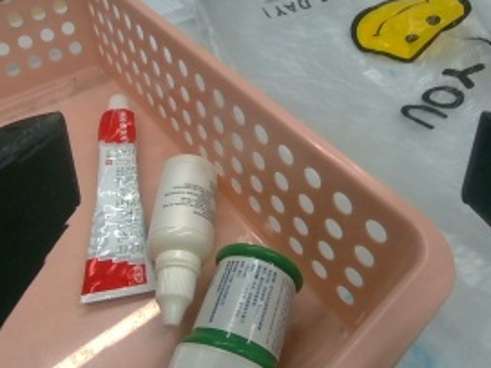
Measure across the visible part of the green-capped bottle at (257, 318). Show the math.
Real span ≈ 3.3 cm
Edge pixels: (204, 303), (287, 327)
Span in pixels = √((287 − 204)² + (327 − 303)²) = 86 px
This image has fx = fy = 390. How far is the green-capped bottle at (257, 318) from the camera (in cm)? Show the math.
Depth = focal length × real span ÷ span in pixels = 390 × 3.3 ÷ 86 = 15.0 cm
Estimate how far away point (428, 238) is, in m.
0.116
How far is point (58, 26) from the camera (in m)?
0.276
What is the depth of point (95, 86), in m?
0.292
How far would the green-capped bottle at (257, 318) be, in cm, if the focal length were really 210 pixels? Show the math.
Depth = focal length × real span ÷ span in pixels = 210 × 3.3 ÷ 86 = 8.1 cm
